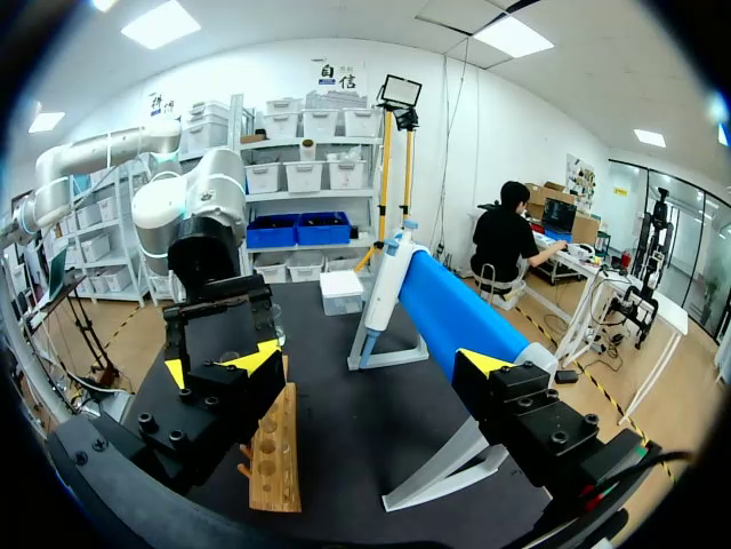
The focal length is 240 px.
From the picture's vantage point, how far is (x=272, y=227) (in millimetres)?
1993

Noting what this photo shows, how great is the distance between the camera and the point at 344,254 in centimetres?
233.5

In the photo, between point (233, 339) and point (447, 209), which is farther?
point (447, 209)

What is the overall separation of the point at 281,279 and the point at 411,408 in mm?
1857

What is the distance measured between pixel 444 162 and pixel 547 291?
6.347 ft

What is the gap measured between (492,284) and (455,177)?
1.401m

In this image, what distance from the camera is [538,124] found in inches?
91.49

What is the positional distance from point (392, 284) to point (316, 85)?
2402mm

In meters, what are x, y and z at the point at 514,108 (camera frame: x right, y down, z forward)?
(1.879, -2.069, 2.205)

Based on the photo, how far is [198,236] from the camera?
0.561ft

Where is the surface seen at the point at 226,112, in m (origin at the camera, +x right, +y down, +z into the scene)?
(-1.238, -1.332, 1.487)

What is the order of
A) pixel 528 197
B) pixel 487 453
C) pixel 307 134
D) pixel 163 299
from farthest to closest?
pixel 163 299, pixel 307 134, pixel 528 197, pixel 487 453

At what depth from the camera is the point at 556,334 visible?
1584mm

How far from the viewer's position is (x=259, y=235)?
1.706m

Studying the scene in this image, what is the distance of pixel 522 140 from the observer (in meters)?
2.397

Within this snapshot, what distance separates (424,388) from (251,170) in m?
1.815

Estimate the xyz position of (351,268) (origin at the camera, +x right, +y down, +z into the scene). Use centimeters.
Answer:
(-17.6, 0.9, 223.0)

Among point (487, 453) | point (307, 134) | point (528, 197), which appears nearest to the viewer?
point (487, 453)

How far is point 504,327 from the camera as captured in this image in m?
0.142

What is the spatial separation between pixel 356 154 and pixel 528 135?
8.447 ft

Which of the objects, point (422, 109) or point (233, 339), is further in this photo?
point (422, 109)

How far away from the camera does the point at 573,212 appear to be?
1.369 m

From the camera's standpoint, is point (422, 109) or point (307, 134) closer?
point (307, 134)
